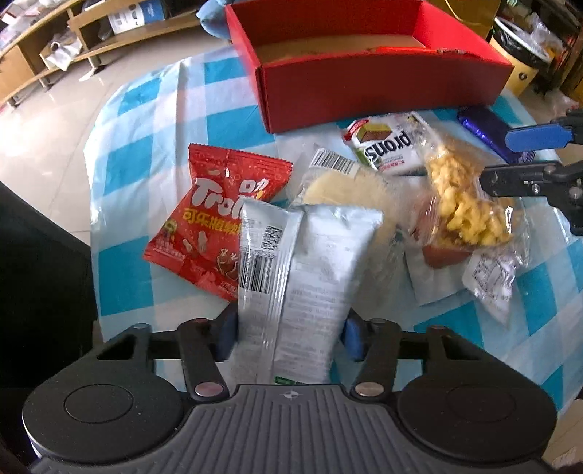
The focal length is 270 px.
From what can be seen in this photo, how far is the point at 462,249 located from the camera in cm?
15.0

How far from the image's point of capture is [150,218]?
0.194 meters

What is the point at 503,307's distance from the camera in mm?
146

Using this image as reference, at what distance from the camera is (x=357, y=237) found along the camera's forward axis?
117 millimetres

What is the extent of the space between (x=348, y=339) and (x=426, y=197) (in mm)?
96

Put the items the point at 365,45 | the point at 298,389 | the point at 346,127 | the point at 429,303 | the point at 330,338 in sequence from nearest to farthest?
the point at 298,389
the point at 330,338
the point at 429,303
the point at 346,127
the point at 365,45

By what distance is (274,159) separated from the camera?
17.8 cm

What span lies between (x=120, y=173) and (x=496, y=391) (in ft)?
0.949

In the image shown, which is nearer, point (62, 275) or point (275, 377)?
point (275, 377)

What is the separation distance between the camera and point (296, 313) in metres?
0.119

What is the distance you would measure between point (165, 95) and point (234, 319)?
0.857 feet

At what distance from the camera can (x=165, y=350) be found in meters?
0.086

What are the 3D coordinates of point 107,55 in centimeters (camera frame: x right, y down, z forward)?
(-78.3, -81.4, 74.0)

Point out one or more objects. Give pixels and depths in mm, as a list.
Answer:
- red Trolli bag [204, 226]: 168 mm
- waffle packet [466, 208]: 135 mm
- pale round cracker pack [343, 186]: 146 mm
- blue-and-white checked tablecloth [146, 153]: 217 mm
- silver snack packet [306, 270]: 118 mm
- green-and-white packet [386, 146]: 191 mm

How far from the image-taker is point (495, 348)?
0.497 ft

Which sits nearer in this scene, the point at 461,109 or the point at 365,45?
the point at 461,109

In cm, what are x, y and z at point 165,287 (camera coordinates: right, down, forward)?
(-8.8, 2.8, 17.5)

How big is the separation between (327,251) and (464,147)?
0.461 feet
